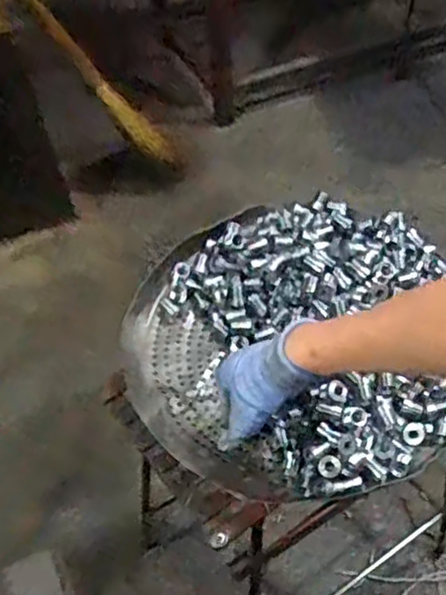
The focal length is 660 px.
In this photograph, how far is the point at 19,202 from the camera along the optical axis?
1.91 metres

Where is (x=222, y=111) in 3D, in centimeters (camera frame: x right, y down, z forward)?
(1.1, -59.1, 231.6)

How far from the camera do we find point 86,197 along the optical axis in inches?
76.91

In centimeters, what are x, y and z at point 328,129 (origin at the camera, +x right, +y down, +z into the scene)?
(34.8, -52.5, 220.6)

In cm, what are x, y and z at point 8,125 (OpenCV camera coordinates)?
(-51.6, -40.4, 180.0)

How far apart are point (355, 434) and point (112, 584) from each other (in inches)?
32.58

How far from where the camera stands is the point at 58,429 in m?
1.50

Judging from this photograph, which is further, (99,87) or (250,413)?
(99,87)

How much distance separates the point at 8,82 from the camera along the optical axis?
5.732 feet

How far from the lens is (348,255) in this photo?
70.3 centimetres

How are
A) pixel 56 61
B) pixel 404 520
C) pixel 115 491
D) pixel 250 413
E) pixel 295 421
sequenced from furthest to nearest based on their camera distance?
pixel 56 61 > pixel 115 491 > pixel 404 520 > pixel 295 421 > pixel 250 413

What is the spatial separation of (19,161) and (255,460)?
1411mm

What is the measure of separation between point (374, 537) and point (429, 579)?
0.14 metres

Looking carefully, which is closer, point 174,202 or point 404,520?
point 404,520

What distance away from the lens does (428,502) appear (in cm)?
122.7

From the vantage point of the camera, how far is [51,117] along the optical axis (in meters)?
1.81

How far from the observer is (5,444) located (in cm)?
149.0

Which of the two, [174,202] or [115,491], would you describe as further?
[174,202]

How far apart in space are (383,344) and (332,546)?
0.92m

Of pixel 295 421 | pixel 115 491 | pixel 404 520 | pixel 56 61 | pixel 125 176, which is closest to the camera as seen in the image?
pixel 295 421

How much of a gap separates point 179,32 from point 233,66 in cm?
18.5

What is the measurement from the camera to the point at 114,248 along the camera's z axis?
6.597 ft

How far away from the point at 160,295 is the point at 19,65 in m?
1.15
